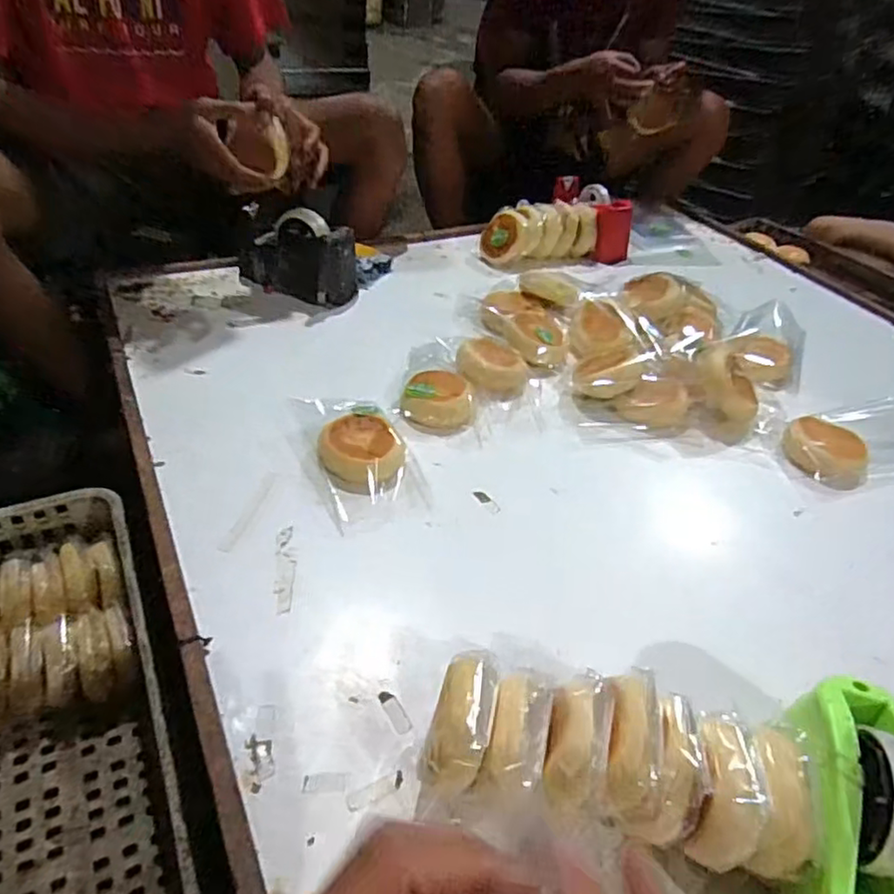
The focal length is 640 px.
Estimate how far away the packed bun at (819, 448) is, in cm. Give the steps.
Edges: (782, 434), (867, 470)
Actual span ~ 11.4 cm
Apparent span = sqrt((867 - 782)**2 + (470 - 434)**2) = 92 px
Distance = focal length * actual span / apparent span = 640 * 11.4 / 92 = 79.3 cm
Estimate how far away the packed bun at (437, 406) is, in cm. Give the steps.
Edges: (399, 402), (474, 402)
Actual span ~ 9.2 cm
Apparent span = 474 - 399 = 75 px
Distance = focal length * actual span / apparent span = 640 * 9.2 / 75 = 78.5 cm
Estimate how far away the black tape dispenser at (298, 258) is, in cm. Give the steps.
Edges: (239, 259), (356, 259)
Actual span ~ 18.7 cm
Apparent span = 356 - 239 = 117 px
Distance = focal length * actual span / apparent span = 640 * 18.7 / 117 = 102.3 cm
